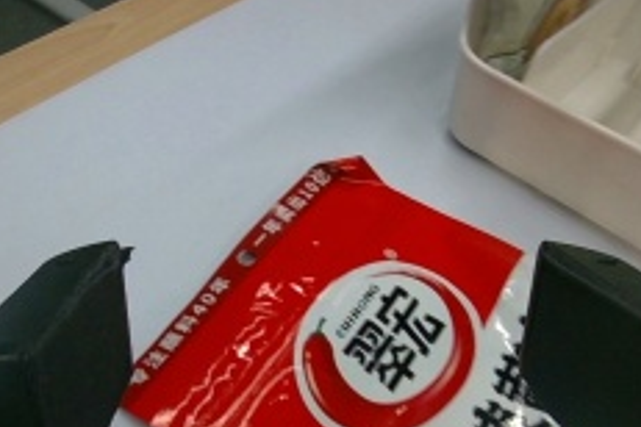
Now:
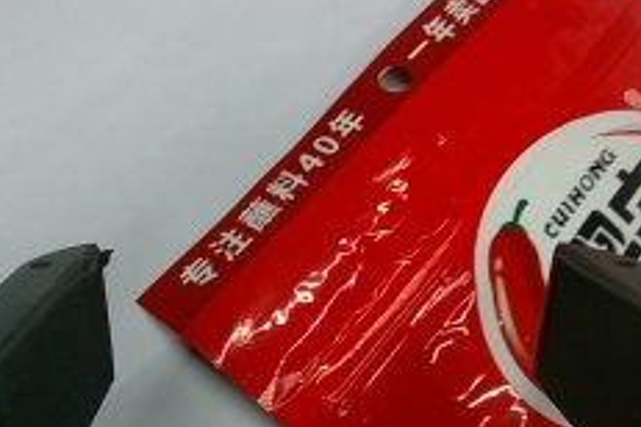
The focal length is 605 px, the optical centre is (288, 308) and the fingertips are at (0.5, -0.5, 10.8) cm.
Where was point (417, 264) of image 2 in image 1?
[262, 361]
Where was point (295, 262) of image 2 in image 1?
[192, 367]
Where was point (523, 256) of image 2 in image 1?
[323, 350]
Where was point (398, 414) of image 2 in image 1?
out of view
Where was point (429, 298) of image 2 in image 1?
[270, 380]
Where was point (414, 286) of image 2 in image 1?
[262, 374]
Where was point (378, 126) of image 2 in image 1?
[238, 285]
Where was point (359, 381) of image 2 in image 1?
out of view
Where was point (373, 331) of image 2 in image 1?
[239, 402]
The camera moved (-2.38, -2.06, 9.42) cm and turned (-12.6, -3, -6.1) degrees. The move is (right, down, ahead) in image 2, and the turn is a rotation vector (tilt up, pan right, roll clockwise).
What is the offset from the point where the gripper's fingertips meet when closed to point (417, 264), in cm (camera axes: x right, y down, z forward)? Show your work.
Match in image 1: (262, 361)
Lens distortion: small
With the camera's turn undone = (262, 361) rotated by (12.6, 3, 6.1) degrees = (295, 226)
Shift in x = 295 − 417 = -122 px
Pixels from centre = 295 − 288 = 7 px
Depth = (focal length × move right − pixels from centre × move ahead) / shift = (605 × (-2.38) − 7 × 9.42) / (-122) = (-1439.9 − 65.94) / (-122) = -1505.84 / (-122) = 12.3 cm
Right of the camera = (x − centre x) × depth / focal length = (417 − 288) × 12.3 / 605 = 2.6 cm
Down from the camera = (y − centre y) × depth / focal length = (264 − 308) × 12.3 / 605 = -0.9 cm
From the fingertips = (right, down, depth) − fingertips = (2.6, -0.9, 12.3) − (0.5, -0.5, 10.8) = (2.1, -0.4, 1.5) cm
Between the fingers? no
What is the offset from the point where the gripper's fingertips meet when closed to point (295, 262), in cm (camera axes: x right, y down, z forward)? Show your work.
Match in image 1: (192, 367)
Lens distortion: small
With the camera's turn undone = (192, 367) rotated by (12.6, 3, 6.1) degrees = (225, 225)
Shift in x = 225 − 295 = -70 px
Pixels from centre = 225 − 288 = -63 px
Depth = (focal length × move right − pixels from centre × move ahead) / shift = (605 × (-2.38) − (-63) × 9.42) / (-70) = (-1439.9 − (-593.46)) / (-70) = -846.44 / (-70) = 12.1 cm
Right of the camera = (x − centre x) × depth / focal length = (295 − 288) × 12.1 / 605 = 0.1 cm
Down from the camera = (y − centre y) × depth / focal length = (262 − 308) × 12.1 / 605 = -0.9 cm
From the fingertips = (right, down, depth) − fingertips = (0.1, -0.9, 12.1) − (0.5, -0.5, 10.8) = (-0.4, -0.4, 1.3) cm
Between the fingers? maybe
